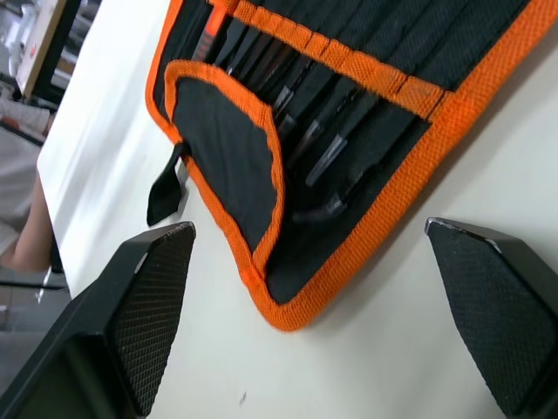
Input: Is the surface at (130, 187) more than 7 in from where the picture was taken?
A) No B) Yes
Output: B
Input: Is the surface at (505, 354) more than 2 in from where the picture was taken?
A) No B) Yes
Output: B
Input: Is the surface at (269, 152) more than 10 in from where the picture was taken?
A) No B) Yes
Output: A
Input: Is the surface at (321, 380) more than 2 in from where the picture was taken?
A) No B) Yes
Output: B
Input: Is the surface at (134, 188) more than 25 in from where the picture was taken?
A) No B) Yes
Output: A
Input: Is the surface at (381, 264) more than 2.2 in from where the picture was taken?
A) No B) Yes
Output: B
